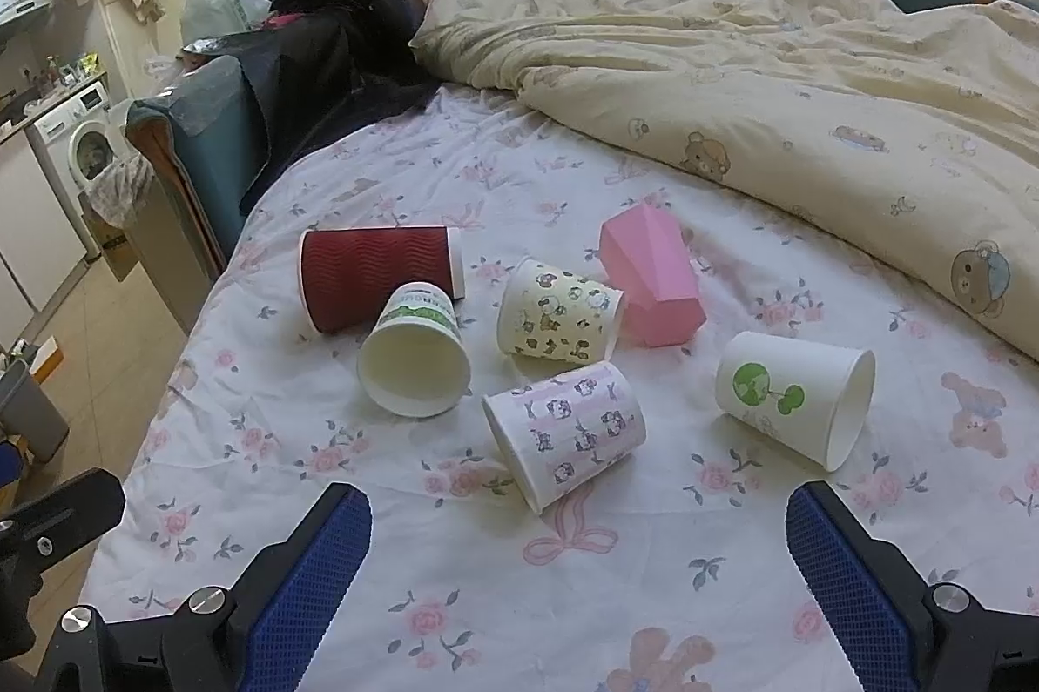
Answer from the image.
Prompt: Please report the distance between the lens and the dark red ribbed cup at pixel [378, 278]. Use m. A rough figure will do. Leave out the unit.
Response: 0.38

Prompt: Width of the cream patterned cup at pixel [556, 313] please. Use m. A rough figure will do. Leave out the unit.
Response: 0.08

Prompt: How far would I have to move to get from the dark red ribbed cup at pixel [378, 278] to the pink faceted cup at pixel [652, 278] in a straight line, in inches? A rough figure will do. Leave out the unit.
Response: 8

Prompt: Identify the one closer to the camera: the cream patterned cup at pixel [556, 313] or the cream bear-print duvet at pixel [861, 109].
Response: cream patterned cup

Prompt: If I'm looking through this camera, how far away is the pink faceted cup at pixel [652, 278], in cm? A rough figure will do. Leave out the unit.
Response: 36

